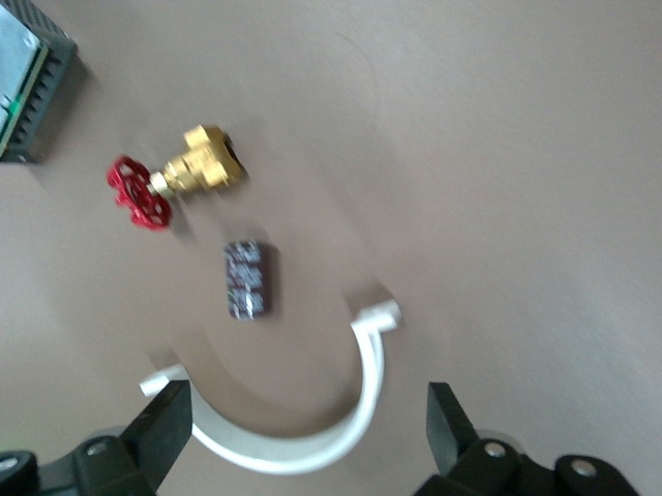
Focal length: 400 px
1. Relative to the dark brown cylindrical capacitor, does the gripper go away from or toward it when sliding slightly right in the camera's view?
away from
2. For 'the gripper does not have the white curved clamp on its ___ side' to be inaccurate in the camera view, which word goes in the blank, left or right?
left
